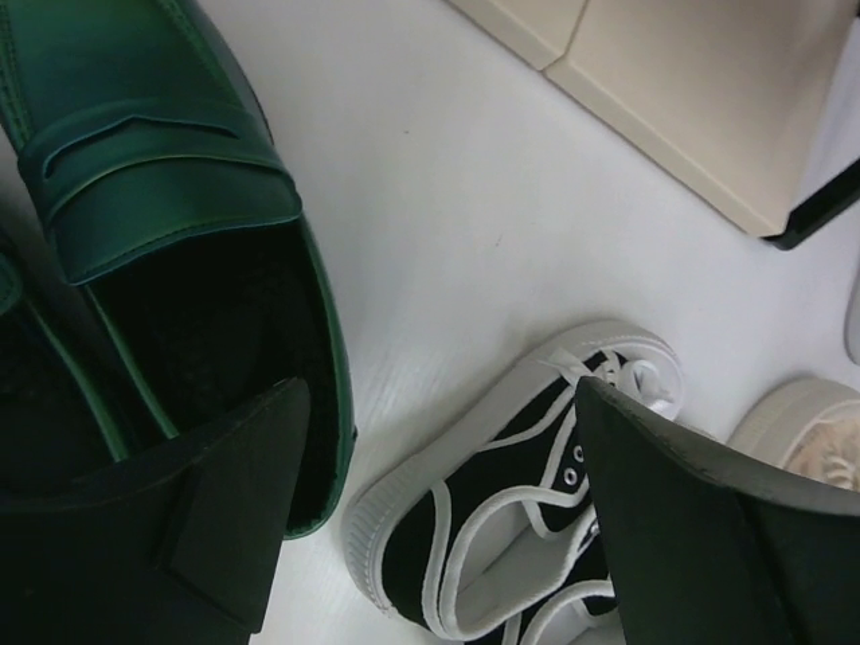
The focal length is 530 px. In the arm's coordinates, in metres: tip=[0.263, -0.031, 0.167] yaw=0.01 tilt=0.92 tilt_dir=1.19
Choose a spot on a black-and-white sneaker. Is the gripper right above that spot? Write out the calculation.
Black-and-white sneaker: pixel (444, 550)
Spot straight below the gripper: (320, 348)
Error right in the picture ≈ 0.039 m
Error up in the picture ≈ -0.089 m
Picture right, in the arm's axes = (cos(yaw), sin(yaw)) = (cos(0.01), sin(0.01)) = (1.000, 0.010)
Picture up, in the arm's axes = (-sin(yaw), cos(yaw)) = (-0.010, 1.000)
Move = error right × picture right + error up × picture up = 0.039 × (1.000, 0.010) + (-0.089) × (-0.010, 1.000) = (0.040, -0.089) m
Goal = tip + move = (0.263, -0.031) + (0.040, -0.089) = (0.303, -0.120) m
Length of the move = √(0.040² + (-0.089)²) = 0.098 m
Lined up (within 0.02 m)? 0.098 ≥ 0.02, so no
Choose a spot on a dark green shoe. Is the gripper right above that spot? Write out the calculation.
Dark green shoe: pixel (168, 204)
Spot straight below the gripper: (320, 348)
Error right in the picture ≈ -0.069 m
Error up in the picture ≈ 0.058 m
Picture right, in the arm's axes = (cos(yaw), sin(yaw)) = (cos(0.01), sin(0.01)) = (1.000, 0.010)
Picture up, in the arm's axes = (-sin(yaw), cos(yaw)) = (-0.010, 1.000)
Move = error right × picture right + error up × picture up = -0.069 × (1.000, 0.010) + 0.058 × (-0.010, 1.000) = (-0.070, 0.057) m
Goal = tip + move = (0.263, -0.031) + (-0.070, 0.057) = (0.193, 0.026) m
Length of the move = √((-0.070)² + 0.057²) = 0.090 m
Lined up (within 0.02 m)? 0.090 ≥ 0.02, so no
